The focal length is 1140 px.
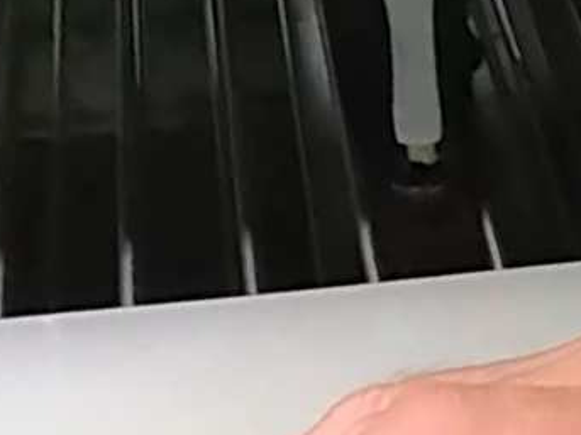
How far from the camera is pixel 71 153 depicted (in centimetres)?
93.4

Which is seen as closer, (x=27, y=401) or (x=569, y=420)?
(x=569, y=420)

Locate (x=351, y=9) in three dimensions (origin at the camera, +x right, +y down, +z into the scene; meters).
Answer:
(0.035, -0.119, 0.654)

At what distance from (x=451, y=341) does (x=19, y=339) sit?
0.19 metres

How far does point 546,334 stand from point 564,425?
33.3cm

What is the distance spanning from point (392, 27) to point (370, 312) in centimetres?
19.1

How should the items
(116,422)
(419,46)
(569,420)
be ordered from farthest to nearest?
(419,46) > (116,422) > (569,420)

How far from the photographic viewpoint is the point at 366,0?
2.114 feet

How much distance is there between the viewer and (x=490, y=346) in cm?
49.3

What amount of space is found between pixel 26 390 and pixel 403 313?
0.17 meters

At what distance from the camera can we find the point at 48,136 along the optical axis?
932 mm

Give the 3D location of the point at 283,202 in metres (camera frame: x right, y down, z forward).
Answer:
(-0.005, -0.012, 0.876)

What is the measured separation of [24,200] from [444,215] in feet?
1.36

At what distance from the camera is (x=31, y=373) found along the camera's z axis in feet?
1.62

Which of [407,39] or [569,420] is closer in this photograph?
[569,420]

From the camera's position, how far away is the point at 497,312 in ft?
1.67

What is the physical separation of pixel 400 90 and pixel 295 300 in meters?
0.16

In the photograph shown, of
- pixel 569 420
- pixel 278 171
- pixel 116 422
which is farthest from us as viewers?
pixel 278 171

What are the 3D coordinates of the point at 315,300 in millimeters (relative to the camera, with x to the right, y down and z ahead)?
(12, 38, 521)

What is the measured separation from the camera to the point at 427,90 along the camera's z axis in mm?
611

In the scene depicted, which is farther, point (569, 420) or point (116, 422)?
point (116, 422)

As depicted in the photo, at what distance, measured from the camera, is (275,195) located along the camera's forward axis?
88.0 cm

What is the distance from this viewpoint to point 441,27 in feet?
2.06
